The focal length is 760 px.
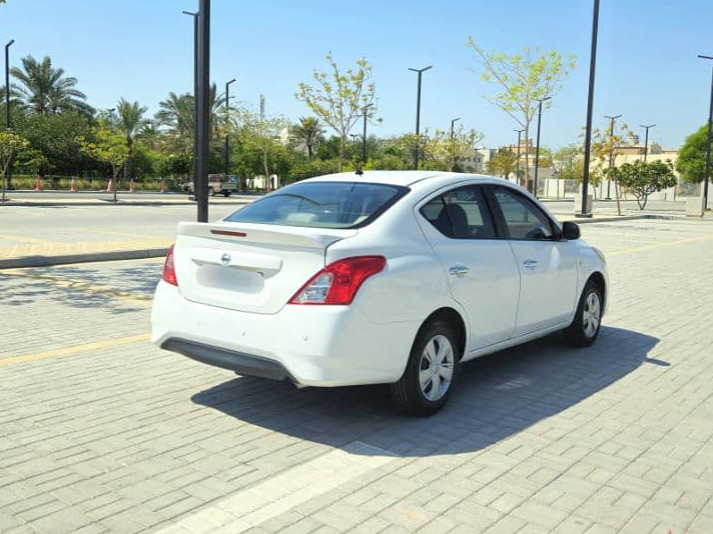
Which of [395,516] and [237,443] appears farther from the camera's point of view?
[237,443]

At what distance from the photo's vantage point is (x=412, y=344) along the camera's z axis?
4.61 meters

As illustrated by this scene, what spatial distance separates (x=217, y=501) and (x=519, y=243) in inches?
127

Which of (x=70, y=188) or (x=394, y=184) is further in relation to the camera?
(x=70, y=188)

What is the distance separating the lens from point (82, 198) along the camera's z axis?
3742cm

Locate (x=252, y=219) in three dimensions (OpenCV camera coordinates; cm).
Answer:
(-72, -33, 525)

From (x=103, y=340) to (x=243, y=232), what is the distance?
276 centimetres

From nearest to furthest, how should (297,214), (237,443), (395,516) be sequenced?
(395,516)
(237,443)
(297,214)

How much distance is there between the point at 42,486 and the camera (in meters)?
3.69

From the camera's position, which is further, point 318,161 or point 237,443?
point 318,161

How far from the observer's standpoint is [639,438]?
461 centimetres

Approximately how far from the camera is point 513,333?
18.8ft

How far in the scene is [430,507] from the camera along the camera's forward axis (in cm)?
356

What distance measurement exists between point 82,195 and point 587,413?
40.4 m

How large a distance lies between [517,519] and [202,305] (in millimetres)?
2330

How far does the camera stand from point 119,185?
54.4m

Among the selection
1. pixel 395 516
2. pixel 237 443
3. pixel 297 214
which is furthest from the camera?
pixel 297 214

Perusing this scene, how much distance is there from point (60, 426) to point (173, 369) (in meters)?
1.41

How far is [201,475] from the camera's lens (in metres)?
3.88

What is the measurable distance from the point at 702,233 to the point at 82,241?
19.2m

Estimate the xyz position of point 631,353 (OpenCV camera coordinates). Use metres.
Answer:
(2.48, 0.78, 6.88)

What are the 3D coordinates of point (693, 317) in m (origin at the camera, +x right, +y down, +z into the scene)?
(3.87, 0.58, 8.76)

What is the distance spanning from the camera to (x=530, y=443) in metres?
4.47
